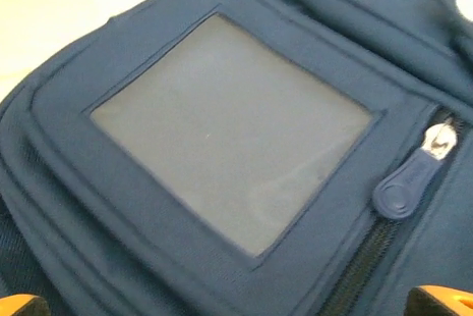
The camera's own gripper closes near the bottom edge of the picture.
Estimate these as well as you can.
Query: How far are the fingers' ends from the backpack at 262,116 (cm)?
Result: Something like 9.0 cm.
